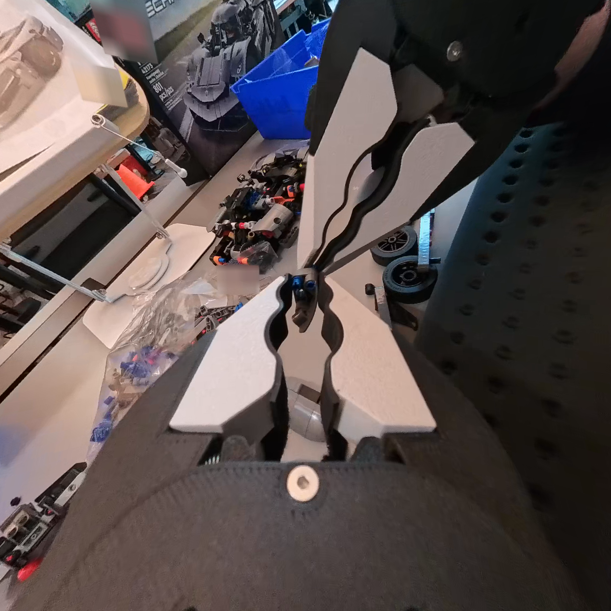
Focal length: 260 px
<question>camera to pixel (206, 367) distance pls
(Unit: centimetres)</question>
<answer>Pixel (206, 367) sits about 7.9 cm away.</answer>
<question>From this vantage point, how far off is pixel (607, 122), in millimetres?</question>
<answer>It's roughly 211 mm from the lens.</answer>
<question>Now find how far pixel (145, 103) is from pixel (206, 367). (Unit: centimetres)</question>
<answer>About 38.5 cm, straight-line.</answer>
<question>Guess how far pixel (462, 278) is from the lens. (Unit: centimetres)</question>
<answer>18.3 cm, roughly.</answer>
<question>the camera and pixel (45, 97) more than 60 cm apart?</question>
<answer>nope</answer>
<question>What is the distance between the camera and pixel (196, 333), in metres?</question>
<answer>The camera is 0.276 m from pixel (196, 333).</answer>
